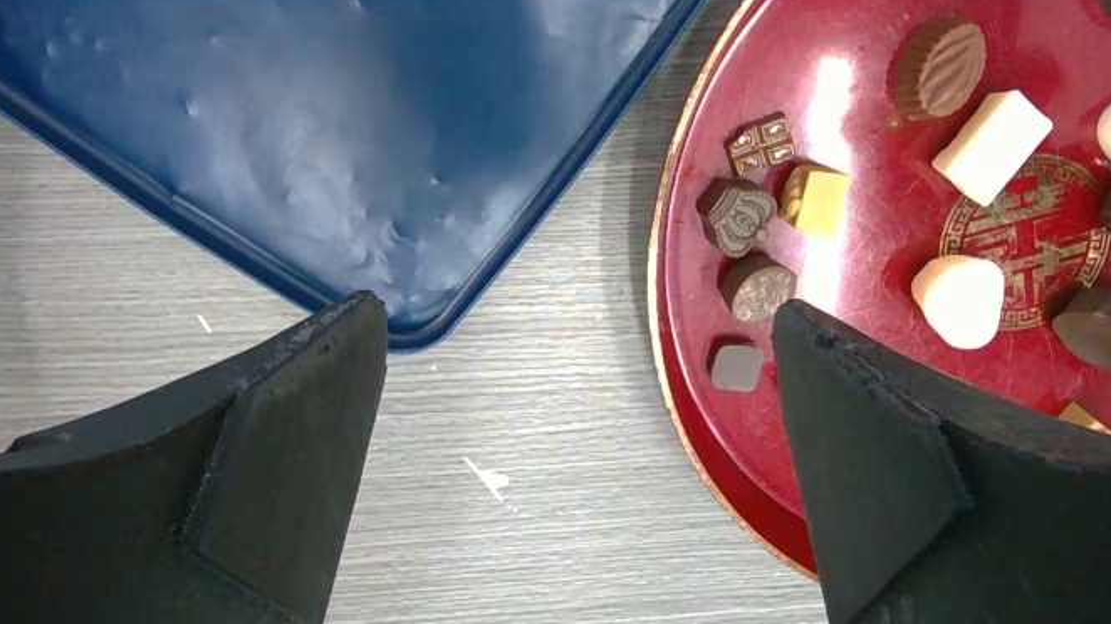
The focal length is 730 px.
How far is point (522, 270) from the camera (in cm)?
26.6
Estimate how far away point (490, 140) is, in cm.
25.0
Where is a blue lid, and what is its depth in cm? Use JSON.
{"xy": [329, 20], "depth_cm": 23.6}
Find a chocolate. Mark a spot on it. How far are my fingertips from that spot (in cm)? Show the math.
Where the fingertips would meet: at (576, 313), depth ~ 14.9 cm
Chocolate: at (942, 54), depth ~ 24.2 cm
Ahead = object depth - fingertip depth = 24.2 - 14.9 = 9.3 cm
Right of the fingertips ~ 12.1 cm
Down from the fingertips ~ -7.5 cm
Straight-line distance = sqrt(ahead**2 + right**2 + down**2) = sqrt(9.3**2 + 12.1**2 + (-7.5)**2) = 17.0 cm
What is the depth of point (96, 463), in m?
0.064
